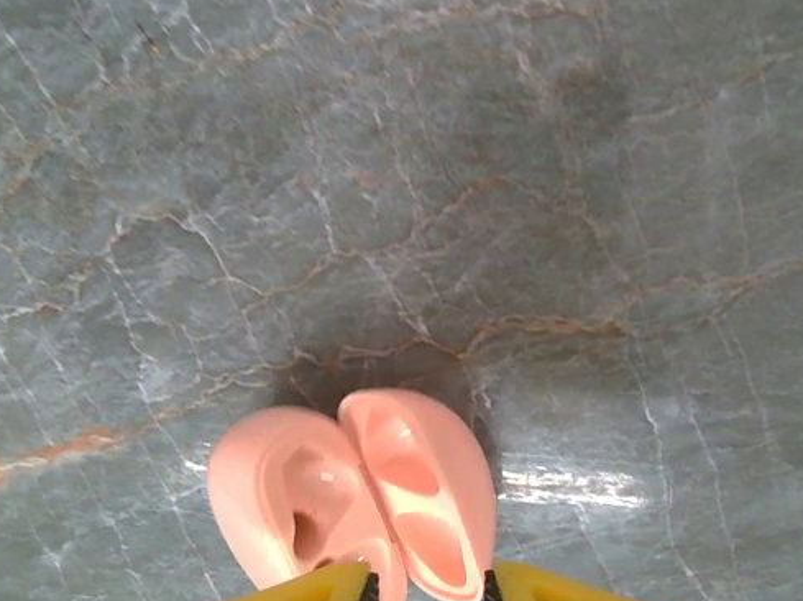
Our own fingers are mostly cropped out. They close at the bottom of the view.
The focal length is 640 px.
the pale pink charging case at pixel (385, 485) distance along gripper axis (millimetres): 27
